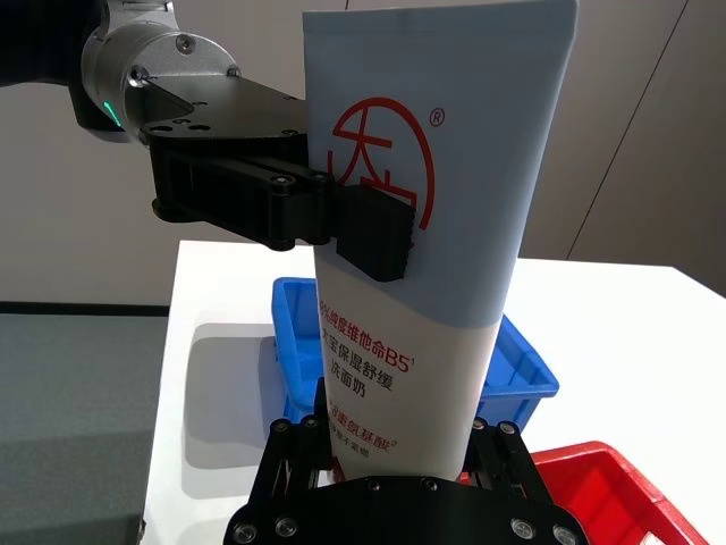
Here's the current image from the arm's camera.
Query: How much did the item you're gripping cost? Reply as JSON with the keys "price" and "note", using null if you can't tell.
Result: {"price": null, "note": "I can't tell what it cost from the photo."}
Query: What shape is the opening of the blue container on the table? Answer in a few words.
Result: Roughly rectangular
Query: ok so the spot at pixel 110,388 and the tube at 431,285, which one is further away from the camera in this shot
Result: I think the spot at pixel 110,388.
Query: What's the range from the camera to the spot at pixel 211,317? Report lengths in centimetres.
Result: It's roughly 50.5 centimetres from the lens.
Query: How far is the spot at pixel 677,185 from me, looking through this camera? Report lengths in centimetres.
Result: The camera is 165.5 centimetres from the spot at pixel 677,185.
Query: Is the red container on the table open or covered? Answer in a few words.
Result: Open, with no lid
